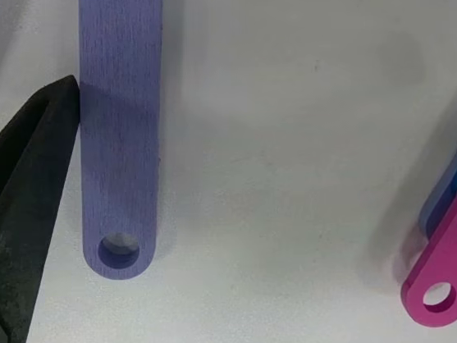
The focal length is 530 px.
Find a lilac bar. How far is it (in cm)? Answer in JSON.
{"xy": [119, 93], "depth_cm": 12.1}
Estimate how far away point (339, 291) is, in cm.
15.2
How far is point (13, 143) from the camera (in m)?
0.095
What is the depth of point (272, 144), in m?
0.137
